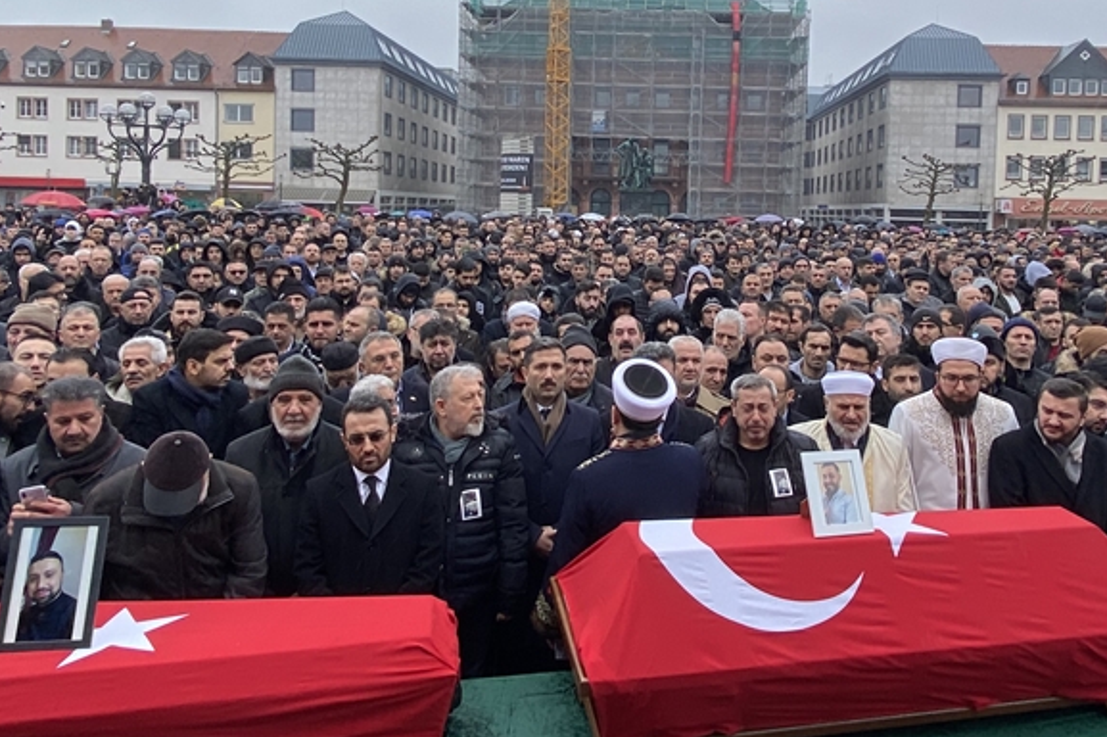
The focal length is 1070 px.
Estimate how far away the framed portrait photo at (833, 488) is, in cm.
392.6
